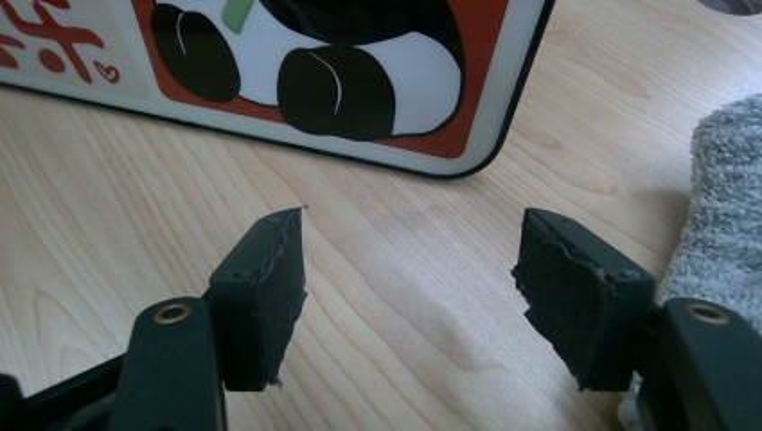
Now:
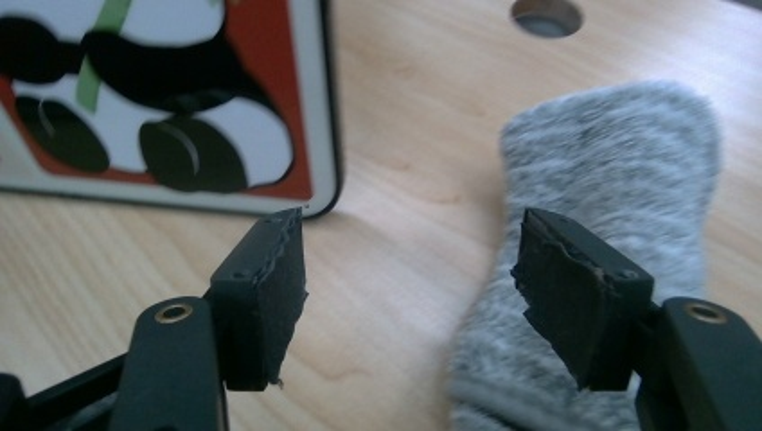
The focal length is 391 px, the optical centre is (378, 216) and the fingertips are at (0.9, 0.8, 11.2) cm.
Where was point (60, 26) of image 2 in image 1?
out of view
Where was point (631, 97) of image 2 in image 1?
out of view
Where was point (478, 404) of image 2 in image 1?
out of view
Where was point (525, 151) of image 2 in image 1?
[744, 148]
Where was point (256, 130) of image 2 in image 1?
[422, 73]
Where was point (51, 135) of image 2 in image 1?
[183, 52]
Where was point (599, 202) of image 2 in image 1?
out of view
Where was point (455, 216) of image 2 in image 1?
[611, 209]
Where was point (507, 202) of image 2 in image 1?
[698, 204]
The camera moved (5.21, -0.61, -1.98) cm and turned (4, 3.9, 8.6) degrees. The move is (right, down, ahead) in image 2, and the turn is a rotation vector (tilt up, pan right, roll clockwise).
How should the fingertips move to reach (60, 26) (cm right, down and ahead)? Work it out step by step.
In image 1: out of view, so can't triangulate
Depth: about 14.7 cm
Right of the camera: about -12.1 cm
Down from the camera: about -7.2 cm
Offset = (right, down, depth) - fingertips = (-12.1, -7.2, 14.7) - (0.9, 0.8, 11.2) = (-13.0, -8.0, 3.5) cm
Would closing now pinch that exact spot? no
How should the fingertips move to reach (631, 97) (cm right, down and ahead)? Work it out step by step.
In image 1: out of view, so can't triangulate
Depth: about 15.0 cm
Right of the camera = (x - centre x) * depth / focal length = (631 - 378) * 15.0 / 391 = 9.7 cm
Down from the camera = (y - centre y) * depth / focal length = (97 - 216) * 15.0 / 391 = -4.6 cm
Offset = (right, down, depth) - fingertips = (9.7, -4.6, 15.0) - (0.9, 0.8, 11.2) = (8.8, -5.4, 3.8) cm
Would closing now pinch that exact spot? no
